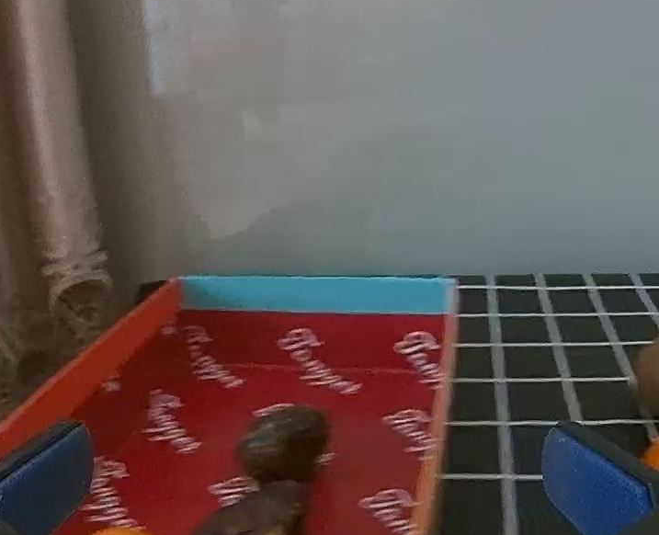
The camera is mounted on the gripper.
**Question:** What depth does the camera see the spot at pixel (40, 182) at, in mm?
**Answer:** 567 mm or so.

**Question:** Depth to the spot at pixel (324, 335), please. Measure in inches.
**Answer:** The depth is 15.8 in.

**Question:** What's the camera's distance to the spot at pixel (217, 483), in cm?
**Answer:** That's 30.5 cm.

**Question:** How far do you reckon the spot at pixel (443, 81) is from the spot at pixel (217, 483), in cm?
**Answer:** The distance is about 37.6 cm.

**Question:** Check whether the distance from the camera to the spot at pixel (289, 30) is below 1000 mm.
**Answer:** Yep.

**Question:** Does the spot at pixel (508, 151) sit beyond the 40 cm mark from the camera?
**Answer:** Yep.

